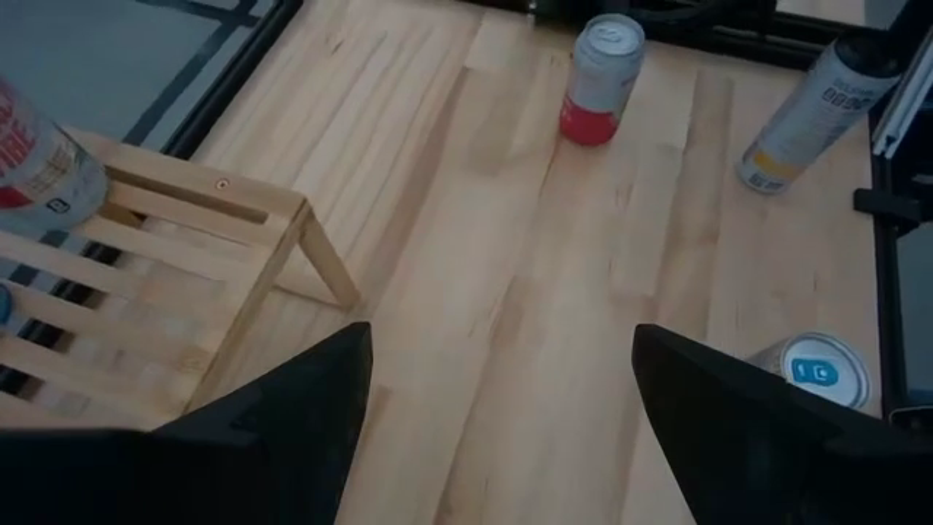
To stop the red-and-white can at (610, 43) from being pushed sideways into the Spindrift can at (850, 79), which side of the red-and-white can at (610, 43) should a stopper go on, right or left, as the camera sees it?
Right.
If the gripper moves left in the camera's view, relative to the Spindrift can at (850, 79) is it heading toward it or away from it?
Away from it.
